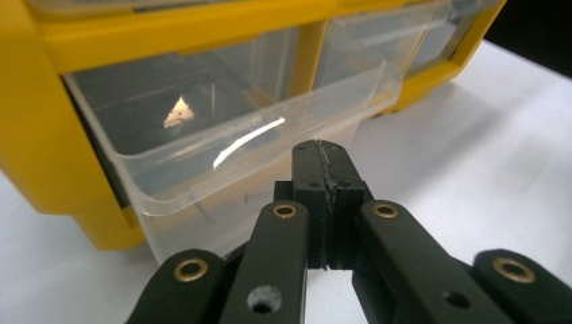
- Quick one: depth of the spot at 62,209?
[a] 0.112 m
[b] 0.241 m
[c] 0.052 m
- a
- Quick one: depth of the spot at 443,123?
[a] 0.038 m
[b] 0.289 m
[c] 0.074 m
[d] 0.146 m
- b
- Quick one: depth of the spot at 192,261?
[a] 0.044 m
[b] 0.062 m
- b
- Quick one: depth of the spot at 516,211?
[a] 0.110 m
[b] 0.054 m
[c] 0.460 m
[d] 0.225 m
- d
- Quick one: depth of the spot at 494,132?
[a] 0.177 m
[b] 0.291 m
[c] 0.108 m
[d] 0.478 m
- b
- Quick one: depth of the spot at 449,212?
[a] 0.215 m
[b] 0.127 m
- a
